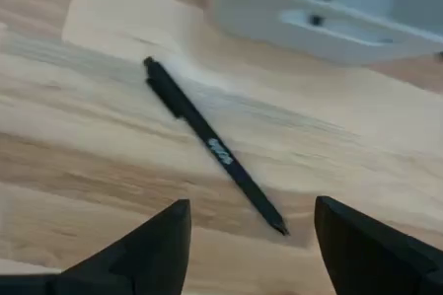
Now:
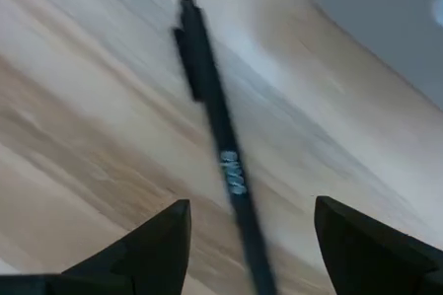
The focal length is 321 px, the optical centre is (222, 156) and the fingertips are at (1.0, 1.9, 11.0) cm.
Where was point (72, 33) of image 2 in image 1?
[87, 109]
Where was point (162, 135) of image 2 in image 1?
[167, 149]
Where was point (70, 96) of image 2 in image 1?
[100, 148]
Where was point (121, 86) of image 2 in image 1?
[129, 128]
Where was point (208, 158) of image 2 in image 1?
[203, 150]
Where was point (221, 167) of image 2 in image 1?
[211, 151]
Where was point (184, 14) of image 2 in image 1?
[150, 69]
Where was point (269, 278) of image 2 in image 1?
[276, 212]
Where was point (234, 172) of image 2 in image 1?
[220, 150]
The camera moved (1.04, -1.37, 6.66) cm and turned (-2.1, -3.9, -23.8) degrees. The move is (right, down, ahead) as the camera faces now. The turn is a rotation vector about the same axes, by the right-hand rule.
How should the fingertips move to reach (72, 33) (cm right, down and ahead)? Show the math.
Match in image 1: (87, 109)
Lens distortion: small
Without the rotation = (87, 109) rotated by (2.1, 3.9, 23.8) degrees = (142, 53)
Shift in x = 142 - 72 = 70 px
Pixels from centre = 142 - 222 = -80 px
Depth = (focal length * move right - pixels from centre * move ahead) / shift = (321 * 1.04 - (-80) * 6.66) / 70 = (333.84 - (-532.8)) / 70 = 866.64 / 70 = 12.4 cm
Right of the camera = (x - centre x) * depth / focal length = (72 - 222) * 12.4 / 321 = -5.8 cm
Down from the camera = (y - centre y) * depth / focal length = (33 - 156) * 12.4 / 321 = -4.8 cm
From the fingertips = (right, down, depth) - fingertips = (-5.8, -4.8, 12.4) - (1.0, 1.9, 11.0) = (-6.8, -6.7, 1.4) cm
Would closing now pinch that exact spot? no
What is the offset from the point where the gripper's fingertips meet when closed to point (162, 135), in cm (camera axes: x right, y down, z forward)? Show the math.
Match in image 1: (167, 149)
Lens distortion: small
Without the rotation = (167, 149) rotated by (2.1, 3.9, 23.8) degrees = (198, 121)
Shift in x = 198 - 162 = 36 px
Pixels from centre = 198 - 222 = -24 px
Depth = (focal length * move right - pixels from centre * move ahead) / shift = (321 * 1.04 - (-24) * 6.66) / 36 = (333.84 - (-159.84)) / 36 = 493.68 / 36 = 13.7 cm
Right of the camera = (x - centre x) * depth / focal length = (162 - 222) * 13.7 / 321 = -2.6 cm
Down from the camera = (y - centre y) * depth / focal length = (135 - 156) * 13.7 / 321 = -0.9 cm
From the fingertips = (right, down, depth) - fingertips = (-2.6, -0.9, 13.7) - (1.0, 1.9, 11.0) = (-3.6, -2.8, 2.7) cm
Would closing now pinch that exact spot? no
